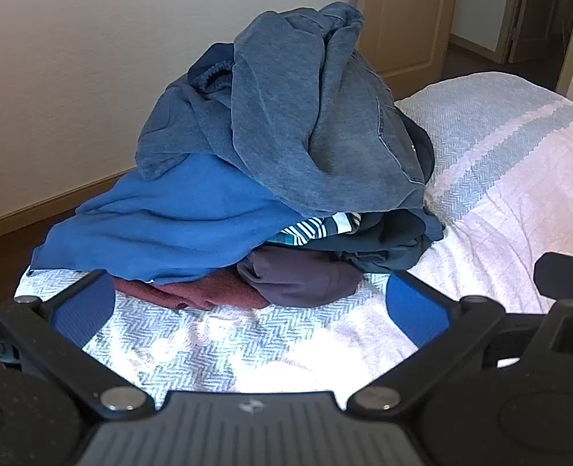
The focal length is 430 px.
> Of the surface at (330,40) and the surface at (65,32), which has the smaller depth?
the surface at (330,40)
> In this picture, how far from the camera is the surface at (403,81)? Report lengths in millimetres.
1998 mm
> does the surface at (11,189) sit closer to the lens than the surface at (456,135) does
no
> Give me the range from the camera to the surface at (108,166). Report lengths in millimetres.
1438 mm
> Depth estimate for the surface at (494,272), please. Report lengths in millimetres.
705 mm
